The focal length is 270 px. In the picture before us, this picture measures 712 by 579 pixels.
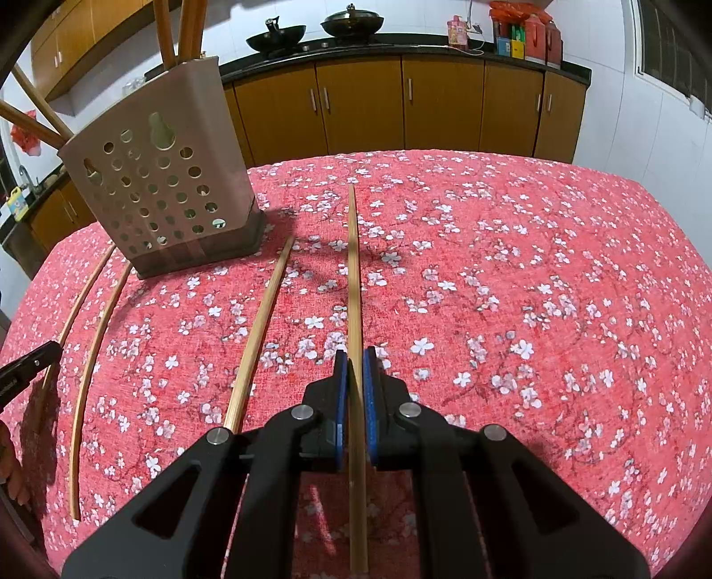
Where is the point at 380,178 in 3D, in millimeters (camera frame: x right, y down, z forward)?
(24, -106, 249)

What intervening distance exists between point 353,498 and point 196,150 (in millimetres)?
195

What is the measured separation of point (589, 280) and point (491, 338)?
10.6 cm

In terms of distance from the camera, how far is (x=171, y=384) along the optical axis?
0.128 m

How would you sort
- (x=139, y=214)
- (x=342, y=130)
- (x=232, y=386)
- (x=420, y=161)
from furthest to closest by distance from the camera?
(x=342, y=130)
(x=420, y=161)
(x=139, y=214)
(x=232, y=386)

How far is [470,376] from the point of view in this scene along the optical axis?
119mm

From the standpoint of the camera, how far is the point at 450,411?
10.9 cm

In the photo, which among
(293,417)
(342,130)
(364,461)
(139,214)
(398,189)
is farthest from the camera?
(342,130)

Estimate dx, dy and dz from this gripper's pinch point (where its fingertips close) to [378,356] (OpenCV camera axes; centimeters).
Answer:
(1.0, -0.3, 0.3)

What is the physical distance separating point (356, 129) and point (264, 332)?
1266 millimetres

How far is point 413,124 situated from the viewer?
1135 mm

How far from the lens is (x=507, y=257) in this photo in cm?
16.8

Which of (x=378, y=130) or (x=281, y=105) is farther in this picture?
(x=378, y=130)

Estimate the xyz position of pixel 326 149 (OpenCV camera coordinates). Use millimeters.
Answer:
(-142, -679, 1214)

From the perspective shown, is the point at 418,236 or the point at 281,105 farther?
the point at 281,105

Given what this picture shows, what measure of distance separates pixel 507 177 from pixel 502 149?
1341 millimetres

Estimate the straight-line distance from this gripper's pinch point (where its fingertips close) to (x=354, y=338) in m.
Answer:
0.014

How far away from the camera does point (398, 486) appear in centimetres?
9.1

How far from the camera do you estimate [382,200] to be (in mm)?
222

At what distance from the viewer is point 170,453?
0.330 feet

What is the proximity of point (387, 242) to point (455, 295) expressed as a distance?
6.2 centimetres

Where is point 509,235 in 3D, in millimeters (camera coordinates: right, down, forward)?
(117, -41, 183)

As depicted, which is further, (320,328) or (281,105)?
(281,105)

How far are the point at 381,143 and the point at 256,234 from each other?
1233 millimetres

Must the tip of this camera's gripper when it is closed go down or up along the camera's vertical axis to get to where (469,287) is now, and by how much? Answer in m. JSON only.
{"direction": "up", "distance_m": 0.037}

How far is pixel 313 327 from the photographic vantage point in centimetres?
14.7

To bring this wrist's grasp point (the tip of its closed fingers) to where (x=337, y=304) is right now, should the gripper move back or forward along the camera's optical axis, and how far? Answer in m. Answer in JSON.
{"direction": "forward", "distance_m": 0.026}
